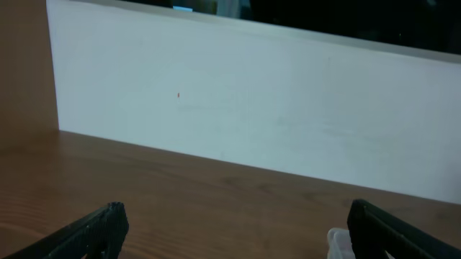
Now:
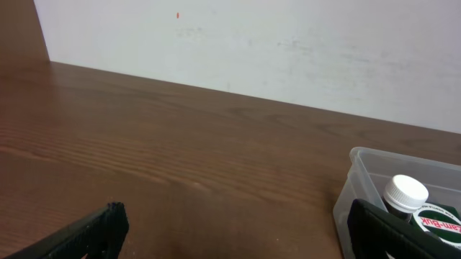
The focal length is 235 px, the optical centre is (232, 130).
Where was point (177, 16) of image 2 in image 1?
[178, 95]
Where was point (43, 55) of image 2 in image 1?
[53, 123]
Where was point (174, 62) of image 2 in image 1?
[173, 134]
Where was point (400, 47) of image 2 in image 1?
[371, 125]
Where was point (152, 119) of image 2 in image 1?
[150, 190]
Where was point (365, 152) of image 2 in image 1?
[339, 233]
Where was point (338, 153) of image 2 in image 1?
[323, 225]
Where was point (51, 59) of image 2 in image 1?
[60, 128]
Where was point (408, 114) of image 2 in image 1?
[387, 182]
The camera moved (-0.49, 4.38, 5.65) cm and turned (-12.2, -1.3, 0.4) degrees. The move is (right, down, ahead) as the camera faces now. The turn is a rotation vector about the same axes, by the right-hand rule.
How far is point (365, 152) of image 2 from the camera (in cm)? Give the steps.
Match in image 1: (339, 233)
Lens distortion: small
Without the rotation = (339, 233) rotated by (12.2, 1.3, -0.4) degrees = (339, 178)
Disparity in x = 339 - 365 = -26 px
Pixels from centre = 339 - 232 = 107 px
Depth = (focal length * move right - pixels from centre * move ahead) / disparity = (235 * (-0.49) - 107 * 5.65) / (-26) = (-115.15 - 604.55) / (-26) = -719.7 / (-26) = 27.7 cm
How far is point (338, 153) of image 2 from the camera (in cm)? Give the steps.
Match in image 1: (323, 225)
Lens distortion: small
Without the rotation = (323, 225) rotated by (12.2, 1.3, -0.4) degrees = (324, 171)
Disparity in y = 171 - 153 = 18 px
Pixels from centre = 171 - 130 = 41 px
Depth = (focal length * move down - pixels from centre * move ahead) / disparity = (235 * 4.38 - 41 * 5.65) / 18 = (1029.3 - 231.65) / 18 = 797.65 / 18 = 44.3 cm
